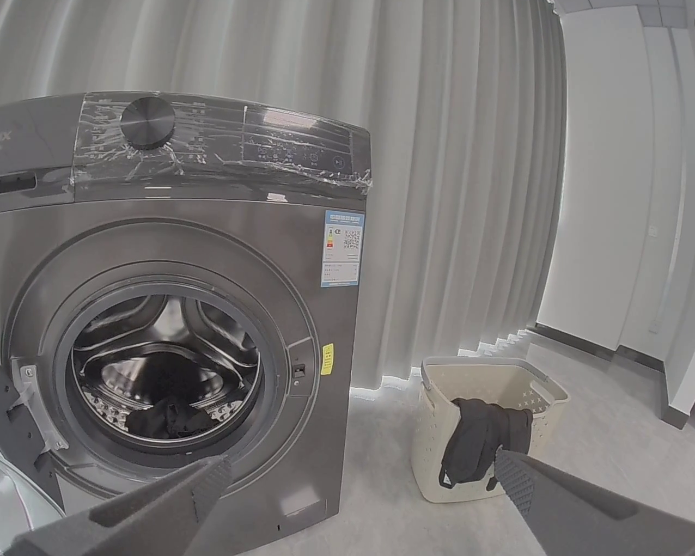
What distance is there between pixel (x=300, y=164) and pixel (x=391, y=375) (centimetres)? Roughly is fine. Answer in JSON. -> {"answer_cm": 111}
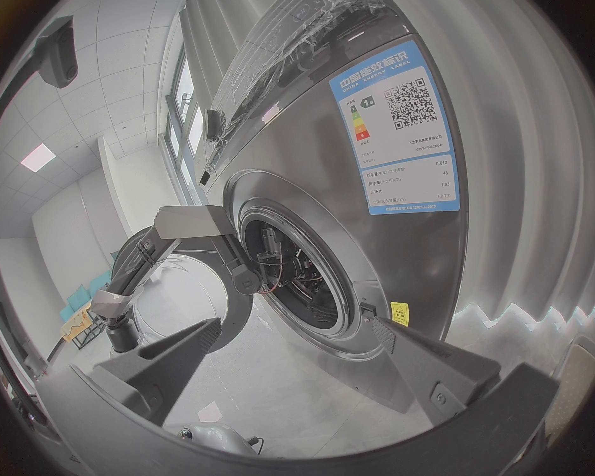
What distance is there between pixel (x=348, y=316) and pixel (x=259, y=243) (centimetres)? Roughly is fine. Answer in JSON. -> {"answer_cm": 30}
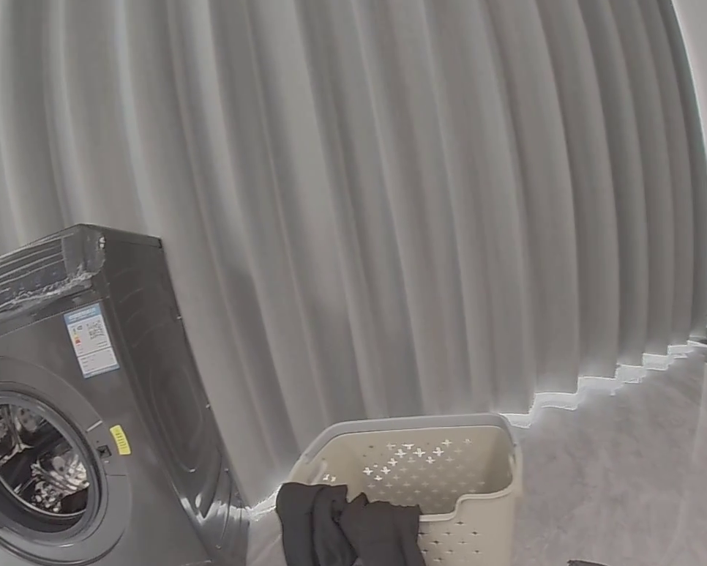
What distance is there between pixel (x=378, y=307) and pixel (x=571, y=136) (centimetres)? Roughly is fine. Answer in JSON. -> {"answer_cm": 93}
